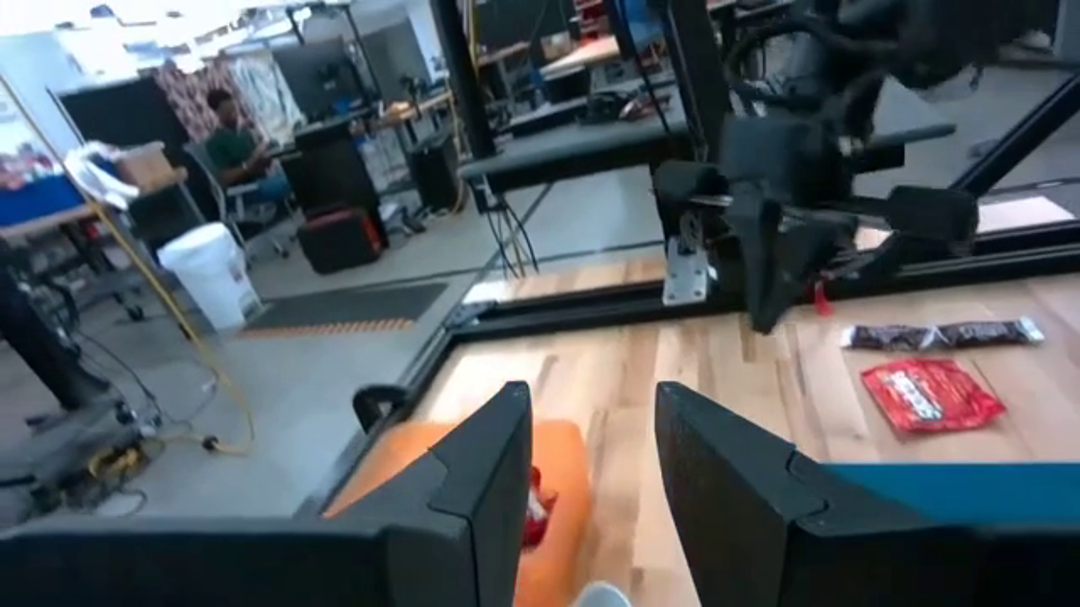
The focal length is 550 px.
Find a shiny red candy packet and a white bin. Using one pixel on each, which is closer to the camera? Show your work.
Shiny red candy packet: at (932, 398), depth ≈ 42.6 cm
White bin: at (199, 255), depth ≈ 351.7 cm
Comparison: 42.6 < 351.7
Closer to the camera: shiny red candy packet
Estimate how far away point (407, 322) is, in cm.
307.4
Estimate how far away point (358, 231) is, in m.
4.15
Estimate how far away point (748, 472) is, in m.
0.07
